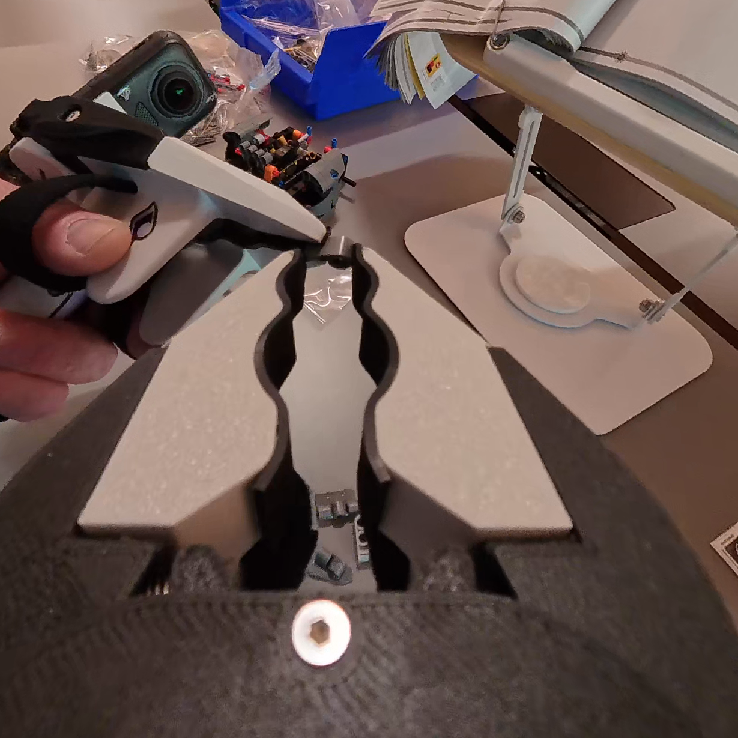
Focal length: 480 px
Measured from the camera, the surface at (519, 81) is 0.28 metres away.
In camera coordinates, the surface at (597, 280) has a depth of 0.43 metres.
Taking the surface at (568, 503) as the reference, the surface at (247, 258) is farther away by 0.10 metres.
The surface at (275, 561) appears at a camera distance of 0.28 metres.
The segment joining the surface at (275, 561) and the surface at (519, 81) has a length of 0.31 metres.
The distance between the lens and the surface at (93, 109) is 0.15 metres.
